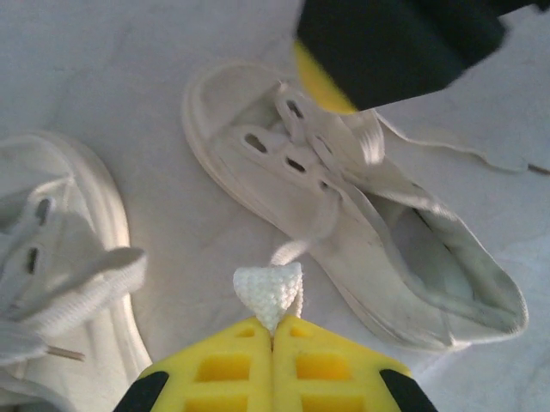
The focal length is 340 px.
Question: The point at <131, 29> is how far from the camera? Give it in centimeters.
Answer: about 28.8cm

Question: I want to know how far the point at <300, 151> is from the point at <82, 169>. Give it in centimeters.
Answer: about 14.1cm

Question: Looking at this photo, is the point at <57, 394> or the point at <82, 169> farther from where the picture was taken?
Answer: the point at <82, 169>

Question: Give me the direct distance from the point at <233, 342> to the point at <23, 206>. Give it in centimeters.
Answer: about 19.3cm

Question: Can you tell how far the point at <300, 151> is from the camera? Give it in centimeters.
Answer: about 20.0cm

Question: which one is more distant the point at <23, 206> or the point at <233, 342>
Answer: the point at <23, 206>

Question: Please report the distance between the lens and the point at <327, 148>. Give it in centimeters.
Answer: about 19.0cm

